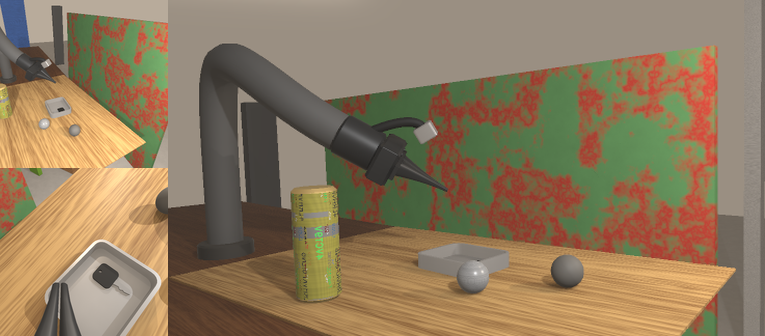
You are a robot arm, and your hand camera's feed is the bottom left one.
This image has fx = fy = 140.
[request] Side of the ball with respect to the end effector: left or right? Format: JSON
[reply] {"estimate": "right"}
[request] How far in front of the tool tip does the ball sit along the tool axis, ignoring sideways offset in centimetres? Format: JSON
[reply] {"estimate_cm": 14.5}
